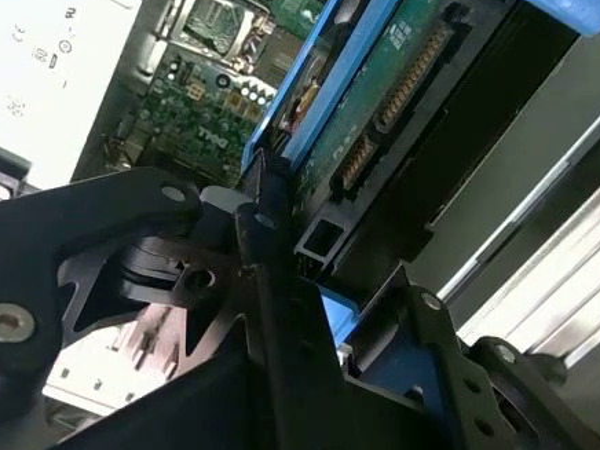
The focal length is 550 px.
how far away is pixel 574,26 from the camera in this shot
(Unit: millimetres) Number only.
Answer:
101
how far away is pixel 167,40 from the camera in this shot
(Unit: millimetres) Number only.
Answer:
401
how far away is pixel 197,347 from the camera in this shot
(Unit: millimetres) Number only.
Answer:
105
